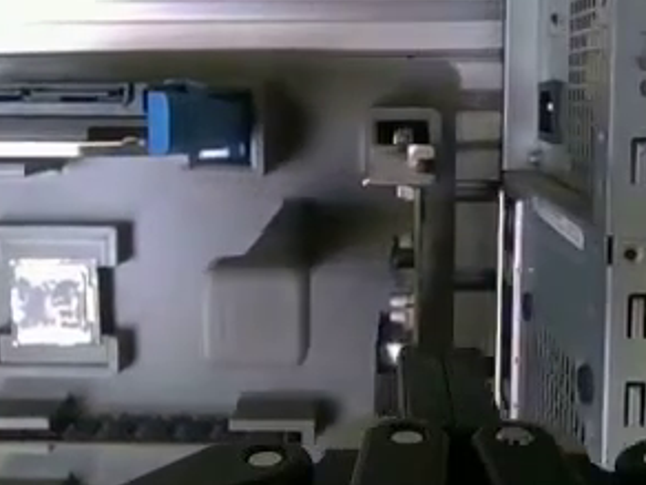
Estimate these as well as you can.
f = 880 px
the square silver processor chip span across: 1.4 inches
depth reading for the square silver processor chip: 14.4 inches
